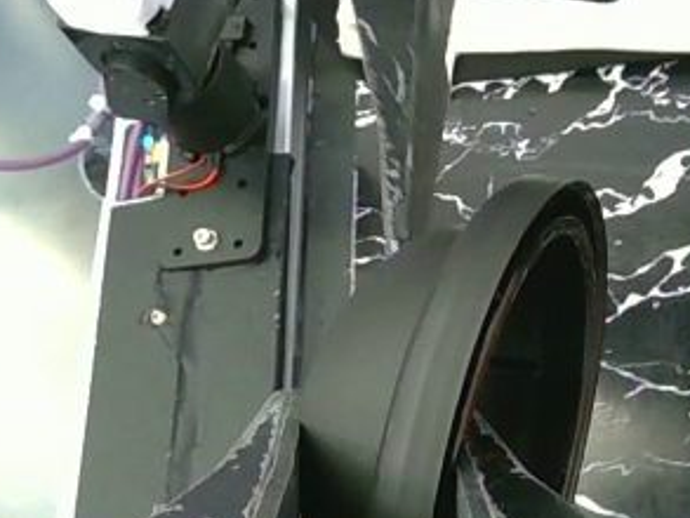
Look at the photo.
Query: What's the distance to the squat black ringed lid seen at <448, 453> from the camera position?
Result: Approximately 111 millimetres
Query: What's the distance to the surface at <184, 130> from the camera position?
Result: Approximately 544 millimetres
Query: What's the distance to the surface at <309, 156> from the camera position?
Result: Approximately 569 millimetres
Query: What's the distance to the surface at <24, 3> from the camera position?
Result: Approximately 713 millimetres
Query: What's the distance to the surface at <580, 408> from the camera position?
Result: Approximately 179 millimetres
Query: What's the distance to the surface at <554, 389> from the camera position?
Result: Approximately 177 millimetres
